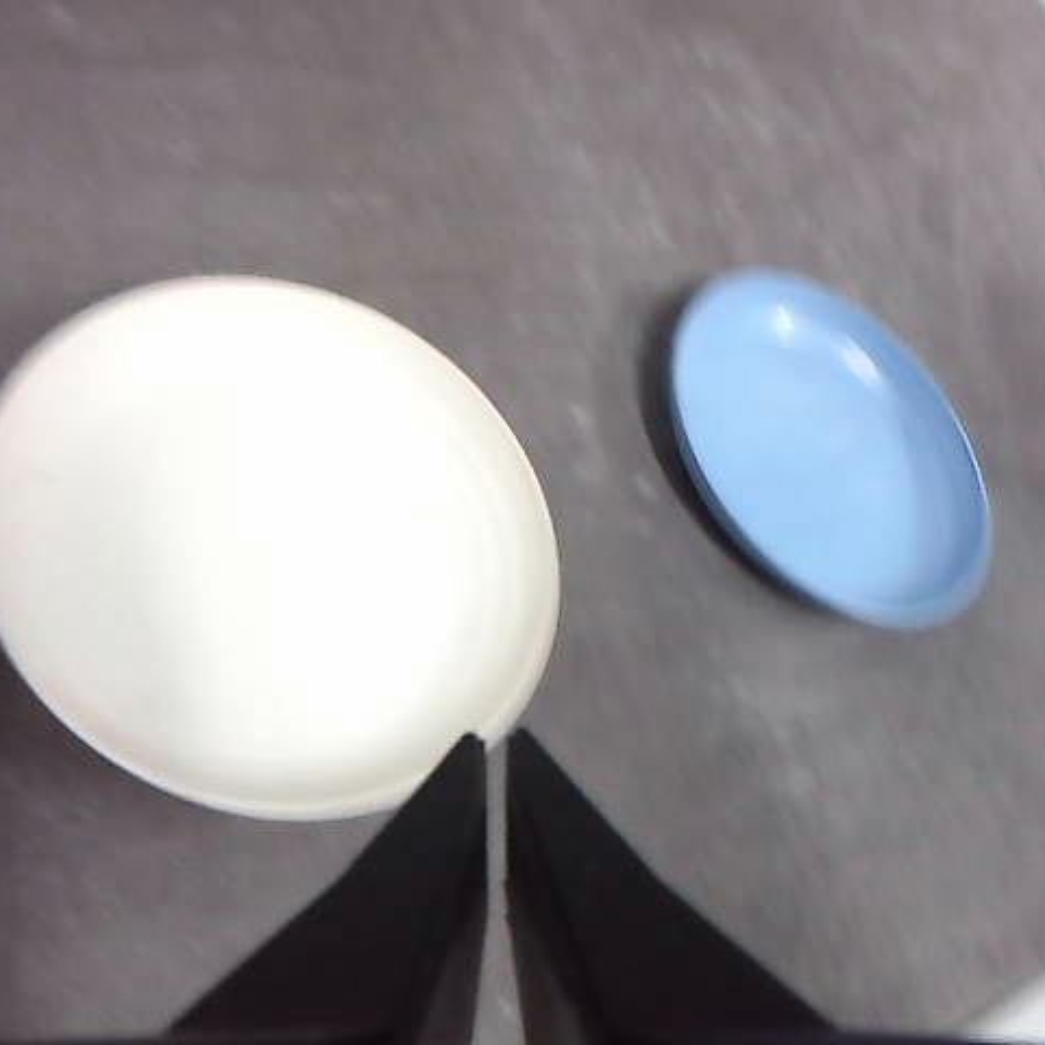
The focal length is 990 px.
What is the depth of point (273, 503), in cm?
37.0
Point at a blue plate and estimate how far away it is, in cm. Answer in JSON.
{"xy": [826, 451], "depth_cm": 52.5}
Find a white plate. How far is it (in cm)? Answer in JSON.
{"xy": [266, 556], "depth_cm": 36.0}
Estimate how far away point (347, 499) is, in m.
0.386
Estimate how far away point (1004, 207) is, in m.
0.764
